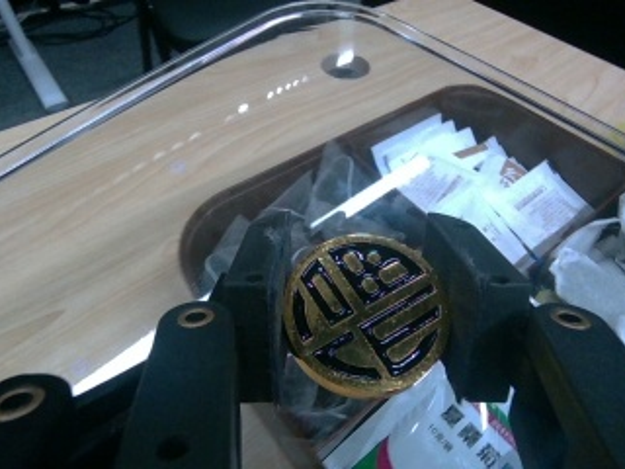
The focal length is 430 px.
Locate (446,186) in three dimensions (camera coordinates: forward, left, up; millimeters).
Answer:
(273, -87, 31)

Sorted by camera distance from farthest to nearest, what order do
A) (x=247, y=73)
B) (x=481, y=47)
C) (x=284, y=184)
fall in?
(x=481, y=47) → (x=247, y=73) → (x=284, y=184)

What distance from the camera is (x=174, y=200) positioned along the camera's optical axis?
0.306 meters

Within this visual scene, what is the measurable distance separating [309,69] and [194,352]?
40.4cm

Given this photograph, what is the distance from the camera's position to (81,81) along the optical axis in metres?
1.446

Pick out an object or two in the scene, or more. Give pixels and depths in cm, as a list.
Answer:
- round black-and-gold disc (364, 313): 8.9 cm

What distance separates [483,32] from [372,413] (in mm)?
475

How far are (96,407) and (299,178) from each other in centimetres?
19.0

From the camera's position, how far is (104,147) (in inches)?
13.38

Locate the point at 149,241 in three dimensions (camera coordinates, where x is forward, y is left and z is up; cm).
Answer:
(28.1, 10.8, -0.5)

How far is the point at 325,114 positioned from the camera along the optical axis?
1.239 ft

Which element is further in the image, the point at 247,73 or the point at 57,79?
the point at 57,79

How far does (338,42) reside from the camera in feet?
1.516

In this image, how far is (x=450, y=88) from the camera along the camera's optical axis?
0.977ft

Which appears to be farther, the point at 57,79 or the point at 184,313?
the point at 57,79

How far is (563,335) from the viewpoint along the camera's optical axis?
66 millimetres

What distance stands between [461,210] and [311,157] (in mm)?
95

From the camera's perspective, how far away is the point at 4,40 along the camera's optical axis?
1.541 metres
